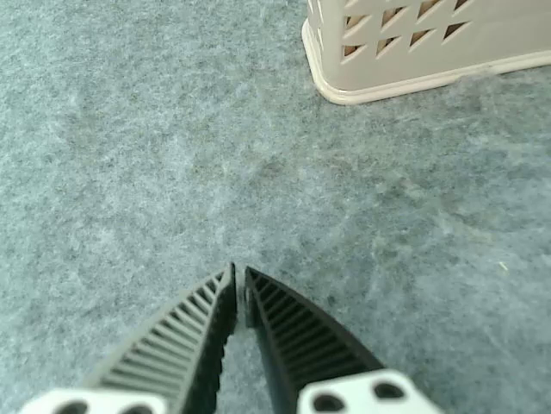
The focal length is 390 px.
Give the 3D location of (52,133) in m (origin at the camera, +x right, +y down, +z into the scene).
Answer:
(-0.106, -0.034, 0.193)

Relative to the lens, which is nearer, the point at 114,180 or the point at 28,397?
the point at 28,397

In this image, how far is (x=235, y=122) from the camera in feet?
0.603

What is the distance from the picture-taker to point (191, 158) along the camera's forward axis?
179mm

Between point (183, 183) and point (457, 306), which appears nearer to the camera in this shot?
point (457, 306)

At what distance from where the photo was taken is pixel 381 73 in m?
0.171

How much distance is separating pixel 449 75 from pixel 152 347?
16.5 cm

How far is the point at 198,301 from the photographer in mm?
108

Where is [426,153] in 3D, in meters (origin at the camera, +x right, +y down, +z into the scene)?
(0.067, -0.021, 0.167)

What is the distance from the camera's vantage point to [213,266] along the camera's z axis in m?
0.158

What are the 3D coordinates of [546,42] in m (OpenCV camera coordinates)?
(0.121, -0.070, 0.170)

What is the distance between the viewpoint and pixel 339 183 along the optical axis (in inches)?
6.53

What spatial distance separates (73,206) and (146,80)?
7.3cm

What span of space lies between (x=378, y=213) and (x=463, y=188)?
0.117ft

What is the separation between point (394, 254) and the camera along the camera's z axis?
152 millimetres

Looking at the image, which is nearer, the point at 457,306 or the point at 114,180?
the point at 457,306

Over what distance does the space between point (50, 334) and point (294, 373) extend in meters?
0.118

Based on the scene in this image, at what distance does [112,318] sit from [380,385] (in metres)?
0.116

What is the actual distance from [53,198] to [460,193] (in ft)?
0.575

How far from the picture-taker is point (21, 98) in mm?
204

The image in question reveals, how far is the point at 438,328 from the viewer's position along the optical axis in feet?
0.464
